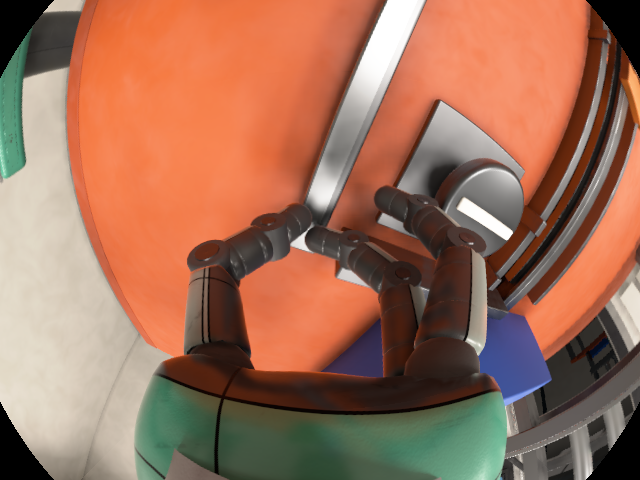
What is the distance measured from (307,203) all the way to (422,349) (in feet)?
0.341

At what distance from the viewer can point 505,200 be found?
94 millimetres

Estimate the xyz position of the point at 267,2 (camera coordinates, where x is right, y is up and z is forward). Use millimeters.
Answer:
(-33, 150, 73)

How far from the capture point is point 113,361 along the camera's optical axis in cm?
188.3

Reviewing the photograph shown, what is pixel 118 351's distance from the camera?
2048 mm

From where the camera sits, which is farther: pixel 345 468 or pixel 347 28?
pixel 347 28

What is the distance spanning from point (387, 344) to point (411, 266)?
0.039m

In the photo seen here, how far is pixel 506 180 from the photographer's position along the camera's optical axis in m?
0.087

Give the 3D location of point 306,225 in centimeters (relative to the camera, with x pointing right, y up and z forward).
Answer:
(-0.7, 0.8, 11.8)

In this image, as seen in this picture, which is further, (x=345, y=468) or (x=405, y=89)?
(x=405, y=89)

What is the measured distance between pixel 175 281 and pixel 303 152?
9.18 inches

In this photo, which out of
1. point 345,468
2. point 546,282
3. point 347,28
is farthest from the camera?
point 546,282

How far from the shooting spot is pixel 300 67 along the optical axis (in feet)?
0.338

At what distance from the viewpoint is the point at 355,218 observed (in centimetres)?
16.3

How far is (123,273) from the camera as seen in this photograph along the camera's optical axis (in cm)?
25.0

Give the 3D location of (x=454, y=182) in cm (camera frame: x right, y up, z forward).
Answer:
(7.2, 3.1, 9.7)

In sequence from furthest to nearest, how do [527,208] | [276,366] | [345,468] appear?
[276,366] → [527,208] → [345,468]

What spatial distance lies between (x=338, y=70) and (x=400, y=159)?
7.2cm

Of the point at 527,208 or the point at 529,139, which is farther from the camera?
the point at 527,208

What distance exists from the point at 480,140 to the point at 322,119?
110 millimetres

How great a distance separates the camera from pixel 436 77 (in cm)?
9.6

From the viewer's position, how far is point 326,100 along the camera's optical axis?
4.54 inches
